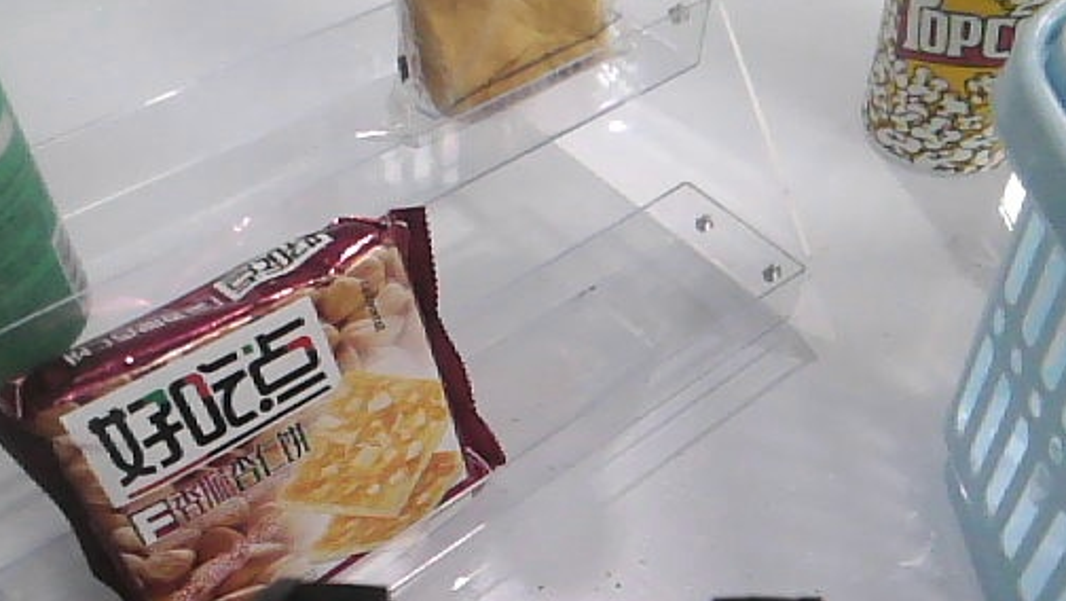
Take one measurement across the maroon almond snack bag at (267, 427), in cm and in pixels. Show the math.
Physical size ≈ 13.6 cm
Opposite edges: (75, 529), (445, 334)
Size in the image = √((445 − 75)² + (529 − 334)²) = 418 px
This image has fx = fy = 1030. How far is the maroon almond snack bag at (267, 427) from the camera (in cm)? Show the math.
Distance = focal length × physical size ÷ size in the image = 1030 × 13.6 ÷ 418 = 33.5 cm
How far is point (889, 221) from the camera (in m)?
0.539
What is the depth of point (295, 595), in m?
0.114
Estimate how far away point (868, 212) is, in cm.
54.4
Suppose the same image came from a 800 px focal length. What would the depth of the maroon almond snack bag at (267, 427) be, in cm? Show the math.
Distance = focal length × physical size ÷ size in the image = 800 × 13.6 ÷ 418 = 26.0 cm
